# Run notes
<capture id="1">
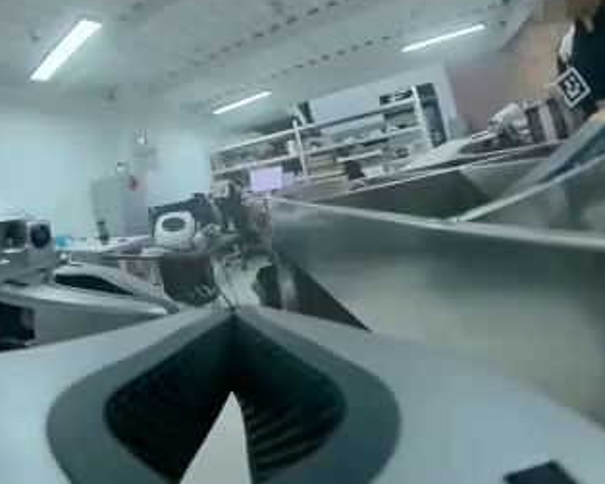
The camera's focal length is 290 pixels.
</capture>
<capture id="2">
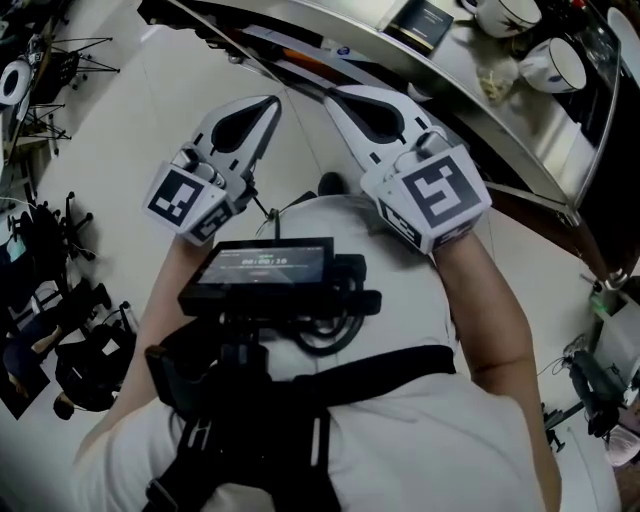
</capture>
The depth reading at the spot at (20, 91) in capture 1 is 6.5 ft.
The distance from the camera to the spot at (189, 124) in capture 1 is 12.8 ft.
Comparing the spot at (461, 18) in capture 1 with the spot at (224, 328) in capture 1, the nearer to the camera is the spot at (224, 328) in capture 1.
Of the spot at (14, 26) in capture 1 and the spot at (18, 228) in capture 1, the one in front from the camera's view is the spot at (18, 228) in capture 1.
